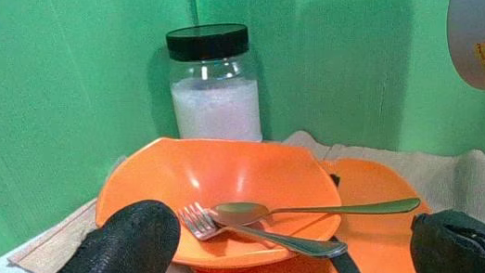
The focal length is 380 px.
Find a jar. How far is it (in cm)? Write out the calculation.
Position in the image: (214, 89)
Edges: (171, 88), (256, 80)
Size in the image = sqrt((256 - 171)^2 + (88 - 80)^2) = 85 px
True size: about 9.9 cm
Depth = focal length * true size / size in the image = 380 * 9.9 / 85 = 44.3 cm
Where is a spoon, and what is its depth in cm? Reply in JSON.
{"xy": [231, 214], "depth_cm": 33.1}
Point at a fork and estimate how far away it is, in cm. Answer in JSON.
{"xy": [194, 214], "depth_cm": 32.9}
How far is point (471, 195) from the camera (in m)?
0.37
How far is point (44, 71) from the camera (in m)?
0.35
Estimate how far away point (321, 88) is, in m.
0.47
